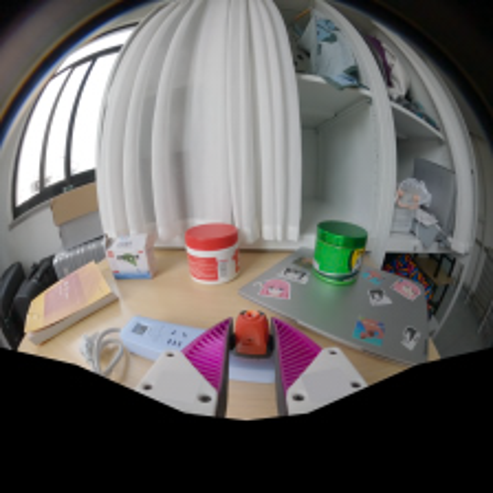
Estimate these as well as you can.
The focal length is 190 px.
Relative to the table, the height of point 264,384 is 0.0 cm.
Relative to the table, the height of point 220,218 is 9.2 cm.
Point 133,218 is 11.1 cm above the table.
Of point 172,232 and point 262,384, point 172,232 is higher.
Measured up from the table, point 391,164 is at 23.6 cm.
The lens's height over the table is 19.5 cm.
